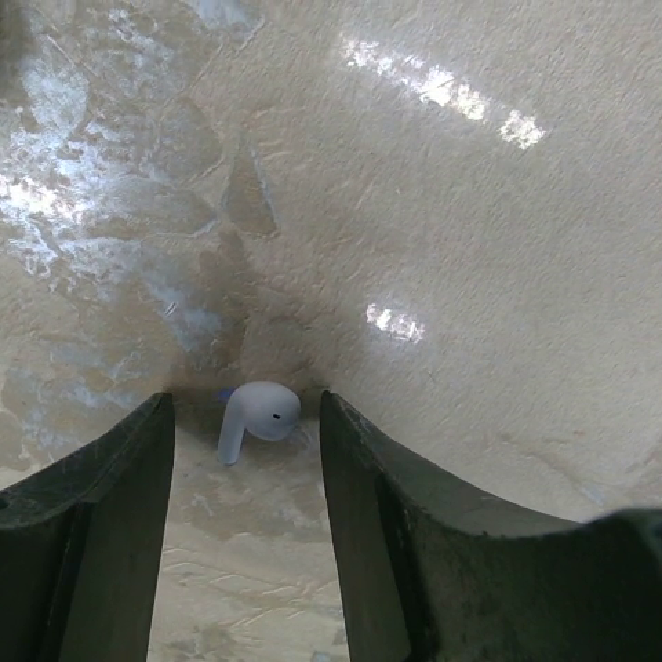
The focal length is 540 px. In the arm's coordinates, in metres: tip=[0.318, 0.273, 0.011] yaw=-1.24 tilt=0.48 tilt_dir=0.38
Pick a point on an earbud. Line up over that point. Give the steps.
Earbud: pixel (262, 407)
Going straight down, the gripper lands at: (245, 404)
Error right in the image: about 0.005 m
Error up in the image: about -0.001 m
Image right, in the arm's axes = (cos(yaw), sin(yaw)) = (cos(-1.24), sin(-1.24)) = (0.325, -0.946)
Image up, in the arm's axes = (-sin(yaw), cos(yaw)) = (0.946, 0.325)
Move = error right * image right + error up * image up = 0.005 * (0.325, -0.946) + (-0.001) * (0.946, 0.325) = (0.001, -0.005) m
New position = tip + move = (0.318, 0.273) + (0.001, -0.005) = (0.319, 0.268) m
Length of the move = sqrt(0.001^2 + (-0.005)^2) = 0.005 m
Lined up before moving (within 0.02 m)? 0.005 < 0.02, so yes
